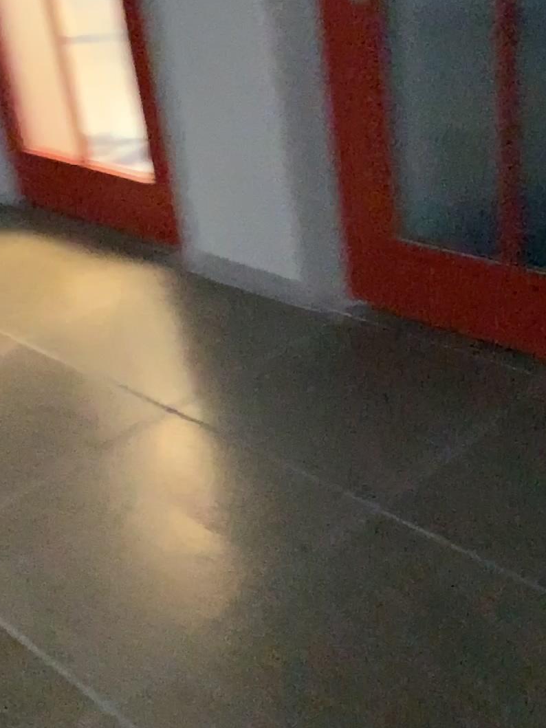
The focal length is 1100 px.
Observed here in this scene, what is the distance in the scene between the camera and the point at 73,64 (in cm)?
381

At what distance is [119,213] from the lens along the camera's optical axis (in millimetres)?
3805

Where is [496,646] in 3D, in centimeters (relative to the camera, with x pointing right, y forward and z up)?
(38, 189, -48)

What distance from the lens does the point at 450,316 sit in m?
2.86

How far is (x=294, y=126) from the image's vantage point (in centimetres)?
293

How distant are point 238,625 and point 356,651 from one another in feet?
0.76

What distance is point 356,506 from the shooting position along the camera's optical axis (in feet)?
7.54

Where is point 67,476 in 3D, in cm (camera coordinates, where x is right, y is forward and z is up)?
(-46, 255, -25)

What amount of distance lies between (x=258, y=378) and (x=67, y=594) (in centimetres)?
87

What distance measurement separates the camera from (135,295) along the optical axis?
340 cm

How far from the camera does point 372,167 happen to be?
286 centimetres

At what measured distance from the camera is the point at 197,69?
10.3ft

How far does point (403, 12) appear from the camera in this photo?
3.14 metres

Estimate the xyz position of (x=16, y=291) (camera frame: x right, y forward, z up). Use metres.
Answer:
(-0.81, 3.54, 0.23)
